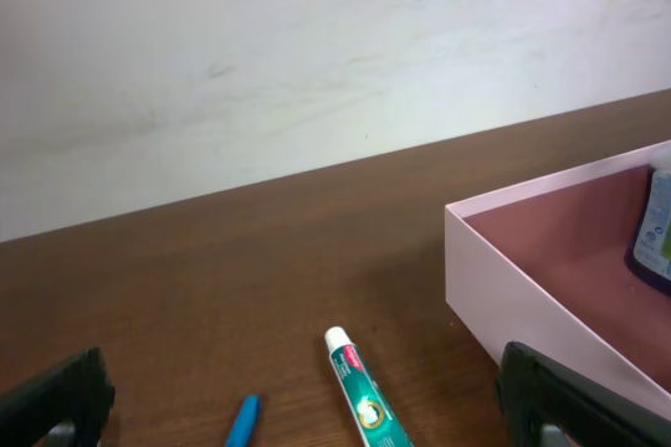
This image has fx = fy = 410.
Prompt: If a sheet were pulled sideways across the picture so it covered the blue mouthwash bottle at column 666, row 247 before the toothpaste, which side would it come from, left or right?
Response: Right

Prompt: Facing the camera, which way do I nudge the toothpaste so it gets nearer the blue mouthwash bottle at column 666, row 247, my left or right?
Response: Left

